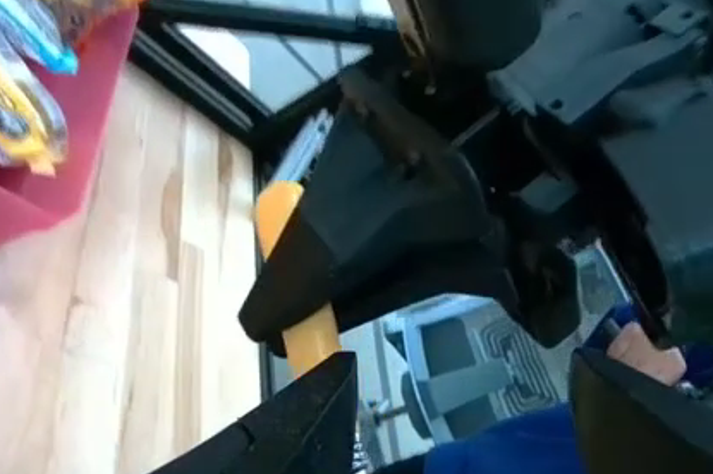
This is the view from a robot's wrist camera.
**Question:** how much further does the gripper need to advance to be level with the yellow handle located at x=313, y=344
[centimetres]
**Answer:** ~4.3 cm

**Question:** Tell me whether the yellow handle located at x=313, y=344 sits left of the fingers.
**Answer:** yes

